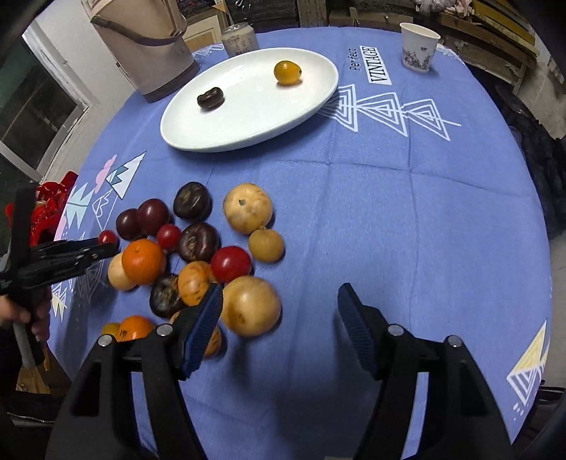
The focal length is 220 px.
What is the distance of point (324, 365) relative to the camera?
0.463 ft

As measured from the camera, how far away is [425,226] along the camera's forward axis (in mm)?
160

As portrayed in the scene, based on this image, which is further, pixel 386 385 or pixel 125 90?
pixel 125 90

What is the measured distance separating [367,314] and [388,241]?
0.099m

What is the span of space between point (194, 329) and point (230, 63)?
1.343 ft

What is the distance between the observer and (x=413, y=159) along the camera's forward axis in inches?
7.28

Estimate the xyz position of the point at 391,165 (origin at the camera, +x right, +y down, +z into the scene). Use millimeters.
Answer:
(111, -67, 188)

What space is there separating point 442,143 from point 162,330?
11.69 inches

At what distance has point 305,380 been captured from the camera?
0.139 meters

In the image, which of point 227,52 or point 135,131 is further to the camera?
point 135,131

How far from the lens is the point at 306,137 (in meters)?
0.222

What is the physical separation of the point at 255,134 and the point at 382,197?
13.1cm

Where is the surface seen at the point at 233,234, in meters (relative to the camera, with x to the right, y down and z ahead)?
(-0.043, 0.002, 0.198)

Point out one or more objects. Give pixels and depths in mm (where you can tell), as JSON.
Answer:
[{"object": "dark brown fruit", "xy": [211, 98], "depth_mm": 258}, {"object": "beige thermos jug", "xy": [144, 46]}, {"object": "large pale yellow fruit", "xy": [250, 306], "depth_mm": 138}, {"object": "orange", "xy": [143, 261], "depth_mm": 171}, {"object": "drink can", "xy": [239, 38]}, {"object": "red tomato", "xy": [231, 264], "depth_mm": 162}]

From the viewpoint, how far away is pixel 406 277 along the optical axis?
0.151 meters

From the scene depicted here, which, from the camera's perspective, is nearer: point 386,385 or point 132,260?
point 386,385

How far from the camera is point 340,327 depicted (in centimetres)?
15.0

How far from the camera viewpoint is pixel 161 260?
18.5 cm
